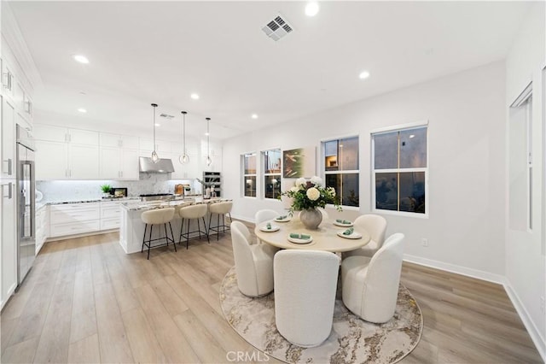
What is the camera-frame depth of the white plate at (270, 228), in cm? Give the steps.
Edges: (258, 228), (279, 228)
Physical size parallel to the image plane ≈ 25.5 cm
Size in pixels = 279 − 258 = 21 px
Focal length ≈ 200 px
Depth = focal length × physical size ÷ size in pixels = 200 × 25.5 ÷ 21 = 242.9 cm
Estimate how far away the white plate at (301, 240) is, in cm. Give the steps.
Edges: (288, 239), (312, 240)
Physical size parallel to the image plane ≈ 24.3 cm
Size in pixels = √((312 − 288)² + (240 − 239)²) = 24 px
Depth = focal length × physical size ÷ size in pixels = 200 × 24.3 ÷ 24 = 202.5 cm
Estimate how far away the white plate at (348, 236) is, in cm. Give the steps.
Edges: (337, 235), (362, 235)
Physical size parallel to the image plane ≈ 26.5 cm
Size in pixels = 362 − 337 = 25 px
Depth = focal length × physical size ÷ size in pixels = 200 × 26.5 ÷ 25 = 212.0 cm
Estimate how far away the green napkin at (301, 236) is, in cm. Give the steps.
Edges: (289, 235), (311, 237)
Physical size parallel to the image plane ≈ 22.5 cm
Size in pixels = √((311 − 289)² + (237 − 235)²) = 22 px
Depth = focal length × physical size ÷ size in pixels = 200 × 22.5 ÷ 22 = 204.5 cm
